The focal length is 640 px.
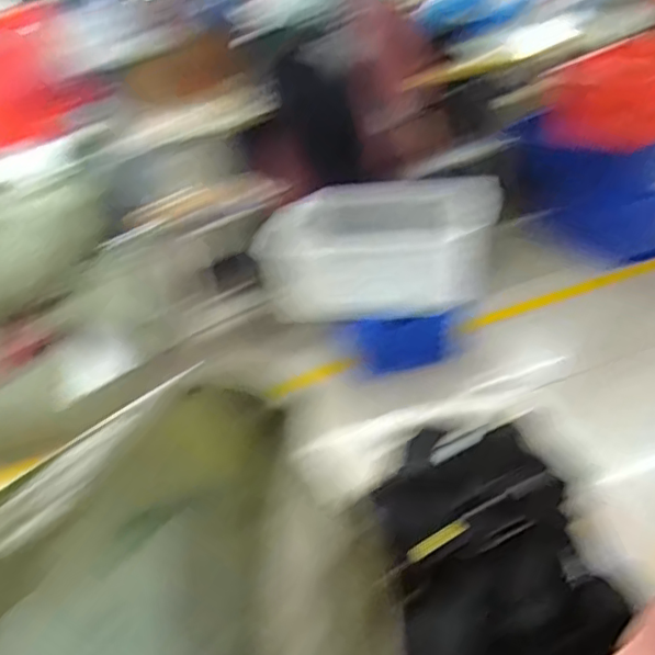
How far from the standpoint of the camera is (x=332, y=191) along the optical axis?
1869 mm

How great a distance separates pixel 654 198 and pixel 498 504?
6.545ft

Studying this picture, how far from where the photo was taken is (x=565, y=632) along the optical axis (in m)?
0.79

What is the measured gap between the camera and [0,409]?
5.903 feet

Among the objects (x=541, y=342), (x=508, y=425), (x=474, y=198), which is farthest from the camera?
(x=541, y=342)

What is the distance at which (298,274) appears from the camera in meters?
1.78

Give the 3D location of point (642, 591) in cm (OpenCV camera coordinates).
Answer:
(40.0, 33.5, 80.1)

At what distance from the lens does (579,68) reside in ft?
7.54

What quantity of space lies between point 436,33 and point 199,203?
131.5cm

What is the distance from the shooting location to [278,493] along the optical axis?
907 millimetres

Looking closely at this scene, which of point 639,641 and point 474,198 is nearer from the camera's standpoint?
point 639,641

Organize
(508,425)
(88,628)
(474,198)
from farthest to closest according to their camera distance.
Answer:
(474,198) → (508,425) → (88,628)

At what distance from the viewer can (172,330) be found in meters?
2.06

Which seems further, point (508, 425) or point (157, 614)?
point (508, 425)

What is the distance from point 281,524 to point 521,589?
332mm

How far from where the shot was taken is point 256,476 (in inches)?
35.44

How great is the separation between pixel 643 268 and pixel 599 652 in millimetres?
1777

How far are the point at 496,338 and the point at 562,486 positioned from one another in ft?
3.48

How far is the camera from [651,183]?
2387mm

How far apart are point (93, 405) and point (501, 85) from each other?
1.93m

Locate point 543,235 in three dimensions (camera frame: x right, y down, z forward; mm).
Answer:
(869, -371, 2538)

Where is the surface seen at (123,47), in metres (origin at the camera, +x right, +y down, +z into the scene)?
(-0.826, -1.135, 2.614)

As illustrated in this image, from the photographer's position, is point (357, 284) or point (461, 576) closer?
point (461, 576)
